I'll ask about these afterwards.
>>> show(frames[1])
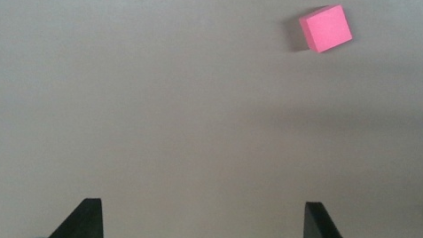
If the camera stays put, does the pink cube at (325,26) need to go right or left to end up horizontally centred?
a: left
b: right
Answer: a
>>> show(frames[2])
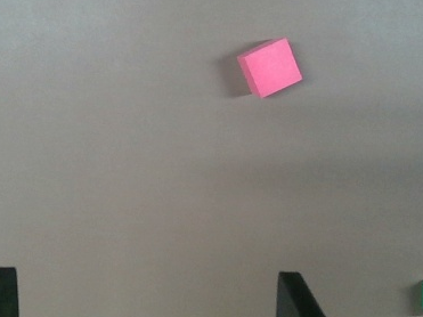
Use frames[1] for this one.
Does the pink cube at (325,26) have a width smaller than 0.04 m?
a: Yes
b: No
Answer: b
